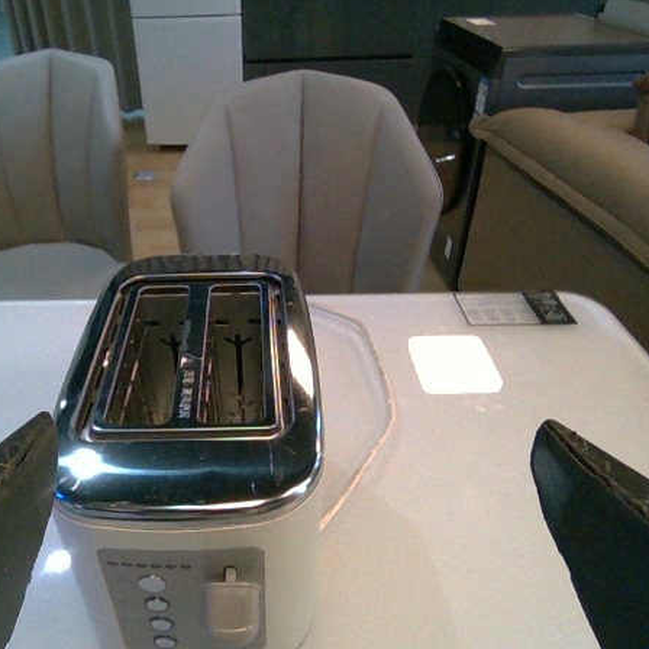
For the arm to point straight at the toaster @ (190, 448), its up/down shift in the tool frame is 5.5 inches down.
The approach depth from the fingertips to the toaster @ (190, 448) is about 5.7 inches.
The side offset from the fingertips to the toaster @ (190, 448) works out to 1.5 inches to the left.
